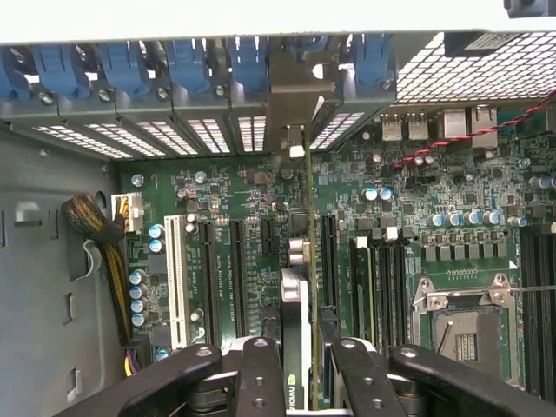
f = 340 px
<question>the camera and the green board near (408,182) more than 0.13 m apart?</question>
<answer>Yes.</answer>
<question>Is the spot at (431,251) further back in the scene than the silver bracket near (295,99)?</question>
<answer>Yes.</answer>
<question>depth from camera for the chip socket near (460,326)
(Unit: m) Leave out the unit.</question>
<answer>0.239</answer>
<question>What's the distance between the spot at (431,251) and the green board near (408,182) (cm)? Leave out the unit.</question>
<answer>5.1</answer>
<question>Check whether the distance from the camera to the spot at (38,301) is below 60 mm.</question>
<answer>No.</answer>
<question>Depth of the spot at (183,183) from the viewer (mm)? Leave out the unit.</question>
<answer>230</answer>
